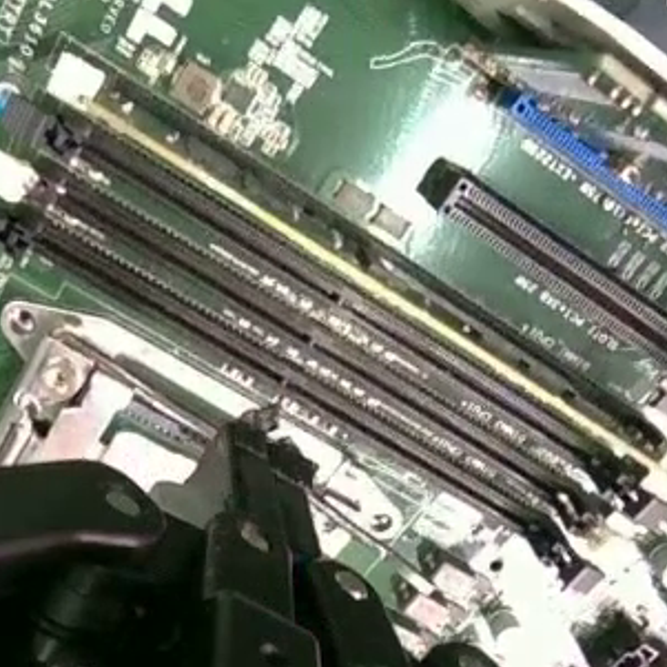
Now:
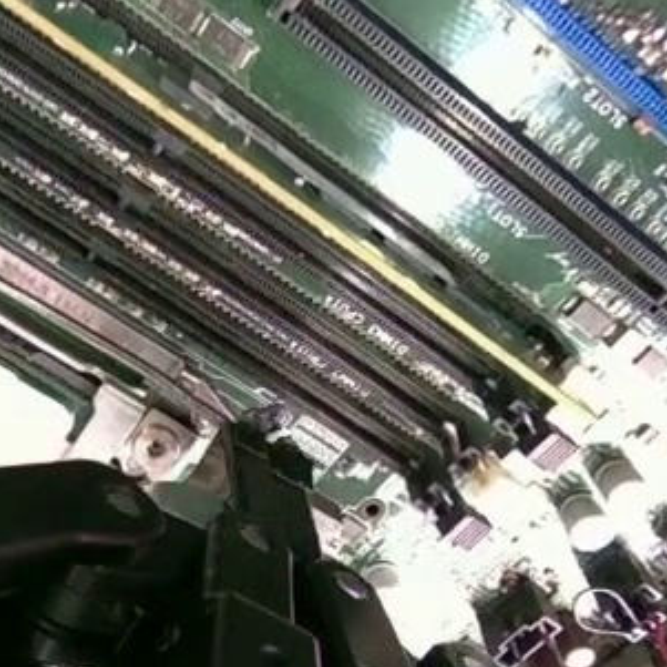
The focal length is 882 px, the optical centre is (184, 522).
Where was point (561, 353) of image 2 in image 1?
[649, 434]
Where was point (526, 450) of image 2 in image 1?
[631, 514]
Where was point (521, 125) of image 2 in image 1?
[614, 269]
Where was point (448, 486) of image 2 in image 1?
[565, 544]
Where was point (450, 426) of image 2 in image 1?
[564, 496]
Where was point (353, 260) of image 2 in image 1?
[483, 372]
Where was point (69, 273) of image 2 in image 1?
[261, 394]
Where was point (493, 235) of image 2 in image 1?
[592, 349]
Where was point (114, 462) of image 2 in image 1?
hidden
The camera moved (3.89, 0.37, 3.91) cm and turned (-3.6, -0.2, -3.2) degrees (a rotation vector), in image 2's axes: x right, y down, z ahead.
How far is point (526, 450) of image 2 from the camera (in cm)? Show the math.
In image 1: (631, 514)
Lens distortion: small
Without the rotation = (631, 514) rotated by (3.6, 0.2, 3.2) degrees = (637, 484)
Parallax in x = 637 - 526 = 111 px
Pixels from centre = 637 - 184 = 453 px
Depth = (focal length × move right - pixels from centre × move ahead) / parallax = (882 × 3.89 - 453 × 3.91) / 111 = (3430.98 - 1771.23) / 111 = 1659.75 / 111 = 15.0 cm
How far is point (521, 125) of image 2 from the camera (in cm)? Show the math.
In image 1: (614, 269)
Lens distortion: small
Without the rotation = (614, 269) rotated by (3.6, 0.2, 3.2) degrees = (642, 233)
Parallax in x = 642 - 521 = 121 px
Pixels from centre = 642 - 184 = 458 px
Depth = (focal length × move right - pixels from centre × move ahead) / parallax = (882 × 3.89 - 458 × 3.91) / 121 = (3430.98 - 1790.78) / 121 = 1640.2 / 121 = 13.6 cm
